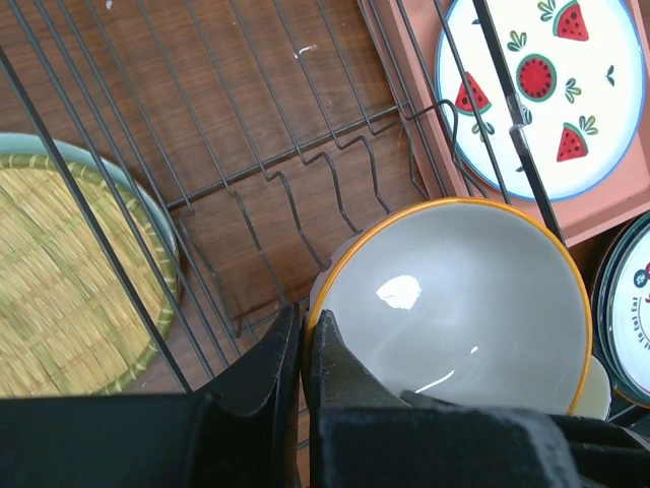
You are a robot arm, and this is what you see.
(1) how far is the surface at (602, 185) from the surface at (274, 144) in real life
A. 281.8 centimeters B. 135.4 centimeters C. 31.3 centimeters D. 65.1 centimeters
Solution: C.
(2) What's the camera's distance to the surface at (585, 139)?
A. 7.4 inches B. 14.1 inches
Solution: B.
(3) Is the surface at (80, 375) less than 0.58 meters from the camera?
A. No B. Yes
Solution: B.
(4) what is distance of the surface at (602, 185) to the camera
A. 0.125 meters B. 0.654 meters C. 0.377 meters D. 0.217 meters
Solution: C.
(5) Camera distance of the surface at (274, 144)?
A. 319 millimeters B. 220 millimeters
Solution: A.
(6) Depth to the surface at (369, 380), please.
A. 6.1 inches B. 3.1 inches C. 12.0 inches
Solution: B.
